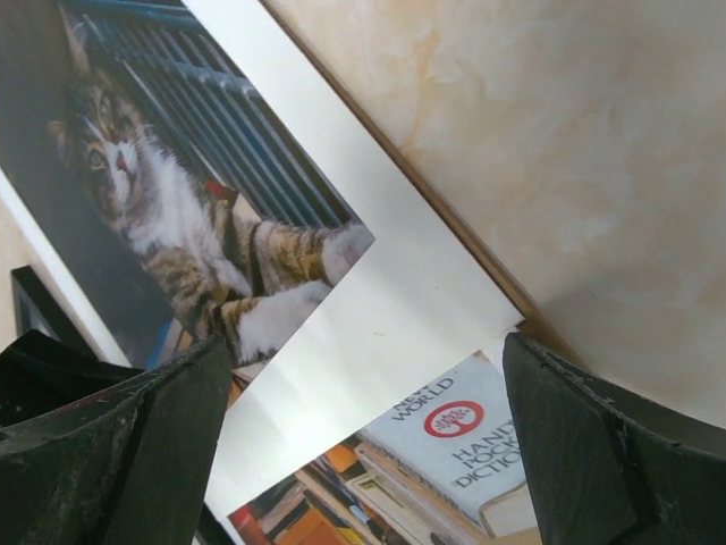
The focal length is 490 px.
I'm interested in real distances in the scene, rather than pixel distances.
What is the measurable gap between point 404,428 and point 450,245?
82 millimetres

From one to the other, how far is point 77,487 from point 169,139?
188 mm

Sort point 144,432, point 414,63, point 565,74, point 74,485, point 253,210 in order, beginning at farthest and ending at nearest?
point 253,210 → point 414,63 → point 565,74 → point 144,432 → point 74,485

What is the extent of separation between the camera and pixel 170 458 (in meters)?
0.104

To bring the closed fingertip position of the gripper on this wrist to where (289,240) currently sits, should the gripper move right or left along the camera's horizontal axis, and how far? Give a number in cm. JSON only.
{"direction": "left", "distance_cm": 3.1}

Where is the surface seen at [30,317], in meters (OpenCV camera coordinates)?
(-0.303, 0.041, 0.454)

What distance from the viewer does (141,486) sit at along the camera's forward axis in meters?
0.092

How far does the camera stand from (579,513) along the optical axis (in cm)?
9.3

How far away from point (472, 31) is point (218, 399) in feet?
0.392

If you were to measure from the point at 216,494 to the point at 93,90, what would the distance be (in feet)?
0.862

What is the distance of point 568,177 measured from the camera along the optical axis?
124mm

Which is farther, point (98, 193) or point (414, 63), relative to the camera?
point (98, 193)

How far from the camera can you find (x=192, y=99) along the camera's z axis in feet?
0.683

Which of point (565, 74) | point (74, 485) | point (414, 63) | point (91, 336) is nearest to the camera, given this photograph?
point (74, 485)

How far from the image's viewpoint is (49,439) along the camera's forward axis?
0.239ft

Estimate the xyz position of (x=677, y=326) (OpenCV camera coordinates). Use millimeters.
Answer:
(79, 13, 119)

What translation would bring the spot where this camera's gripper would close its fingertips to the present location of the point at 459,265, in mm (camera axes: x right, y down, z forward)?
(29, -24, 3)

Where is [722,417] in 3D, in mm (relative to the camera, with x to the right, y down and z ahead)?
(91, 37, 119)

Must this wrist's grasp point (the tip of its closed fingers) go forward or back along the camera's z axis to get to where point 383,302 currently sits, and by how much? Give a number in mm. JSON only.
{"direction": "forward", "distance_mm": 29}

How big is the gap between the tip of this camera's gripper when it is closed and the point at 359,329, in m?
0.042

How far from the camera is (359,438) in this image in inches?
8.44

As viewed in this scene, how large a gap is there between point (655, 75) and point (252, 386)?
22.0 centimetres

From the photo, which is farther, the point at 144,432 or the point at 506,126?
the point at 506,126

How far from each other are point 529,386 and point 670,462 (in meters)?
0.060

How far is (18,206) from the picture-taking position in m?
0.394

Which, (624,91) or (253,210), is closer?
(624,91)

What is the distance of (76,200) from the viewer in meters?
0.318
